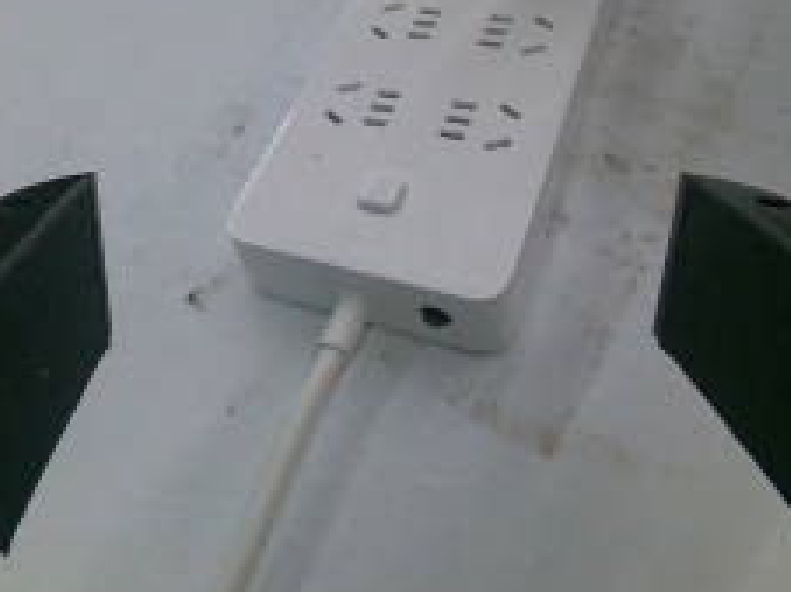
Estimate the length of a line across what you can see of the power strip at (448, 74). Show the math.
Physical size ≈ 8.7 cm
Opposite edges: (337, 40), (578, 115)
Apparent size = √((578 − 337)² + (115 − 40)²) = 252 px
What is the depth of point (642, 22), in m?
0.286
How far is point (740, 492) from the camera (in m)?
0.182
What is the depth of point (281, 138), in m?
0.248
